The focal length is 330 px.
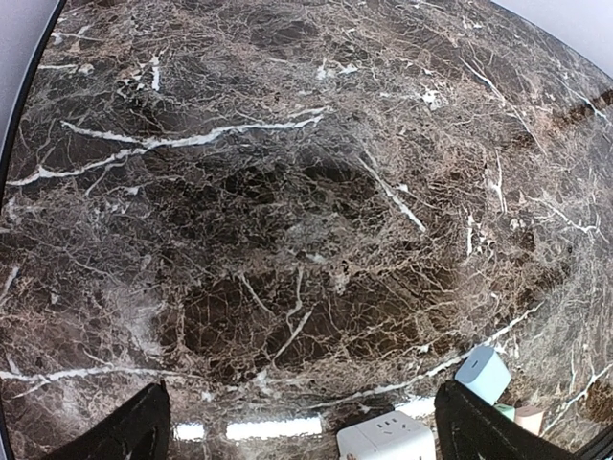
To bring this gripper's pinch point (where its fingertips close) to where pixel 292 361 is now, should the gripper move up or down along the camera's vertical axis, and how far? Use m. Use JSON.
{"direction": "down", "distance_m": 0.043}

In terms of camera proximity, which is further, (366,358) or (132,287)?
(366,358)

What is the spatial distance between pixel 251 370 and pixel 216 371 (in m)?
0.03

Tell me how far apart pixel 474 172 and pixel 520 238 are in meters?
0.09

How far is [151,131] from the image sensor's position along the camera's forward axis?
236 mm

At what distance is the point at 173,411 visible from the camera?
206 millimetres

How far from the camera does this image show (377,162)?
273mm

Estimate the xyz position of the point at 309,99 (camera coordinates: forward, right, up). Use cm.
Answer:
(27.0, 1.0, 11.4)

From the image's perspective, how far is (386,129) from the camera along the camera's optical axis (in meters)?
0.28

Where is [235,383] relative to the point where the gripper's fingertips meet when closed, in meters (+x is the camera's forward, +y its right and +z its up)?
(0.127, -0.049, -0.057)

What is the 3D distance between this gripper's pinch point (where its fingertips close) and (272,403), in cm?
15.2

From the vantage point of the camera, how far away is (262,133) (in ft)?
0.84

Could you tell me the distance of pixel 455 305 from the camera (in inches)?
10.54

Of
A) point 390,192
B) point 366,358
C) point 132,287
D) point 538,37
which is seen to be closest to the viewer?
point 132,287

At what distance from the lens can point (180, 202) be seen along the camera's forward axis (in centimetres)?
23.3

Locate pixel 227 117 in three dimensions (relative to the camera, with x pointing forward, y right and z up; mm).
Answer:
(251, -57, 92)

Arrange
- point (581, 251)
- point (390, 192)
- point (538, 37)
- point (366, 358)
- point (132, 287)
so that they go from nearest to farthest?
point (132, 287) → point (366, 358) → point (390, 192) → point (581, 251) → point (538, 37)

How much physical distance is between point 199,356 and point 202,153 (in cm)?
15.1

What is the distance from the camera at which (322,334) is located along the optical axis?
0.785 ft

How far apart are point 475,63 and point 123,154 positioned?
0.40 m

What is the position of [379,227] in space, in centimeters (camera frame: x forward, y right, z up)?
(26.3, 6.6, 0.3)

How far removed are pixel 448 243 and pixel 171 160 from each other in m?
0.24

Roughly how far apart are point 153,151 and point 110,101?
67 mm

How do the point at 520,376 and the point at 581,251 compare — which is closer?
the point at 520,376

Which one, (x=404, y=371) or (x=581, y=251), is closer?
(x=404, y=371)

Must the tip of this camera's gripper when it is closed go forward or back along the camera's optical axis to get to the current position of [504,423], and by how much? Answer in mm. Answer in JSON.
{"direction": "back", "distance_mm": 32}

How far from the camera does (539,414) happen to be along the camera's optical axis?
0.24 meters
